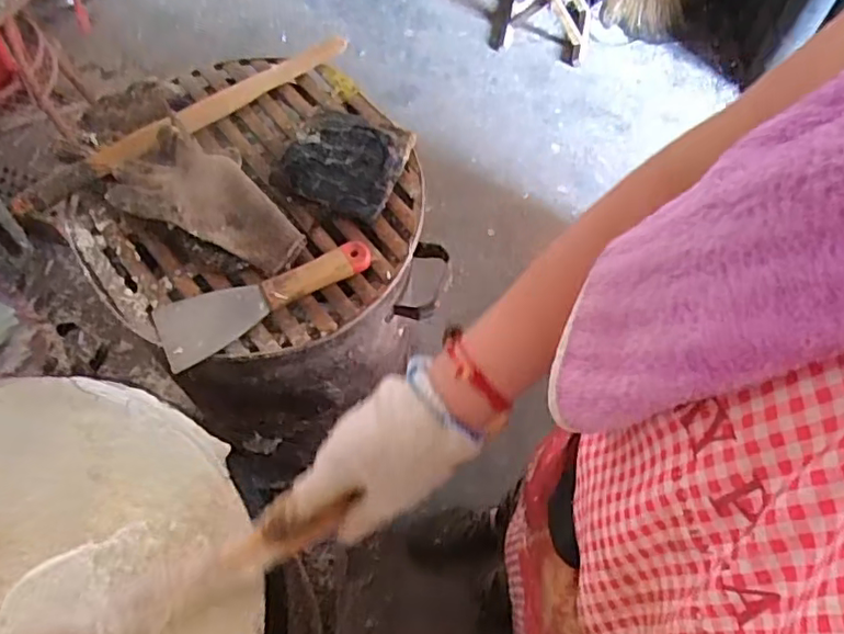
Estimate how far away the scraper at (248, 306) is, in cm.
65.6
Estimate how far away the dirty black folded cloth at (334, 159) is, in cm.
71.8
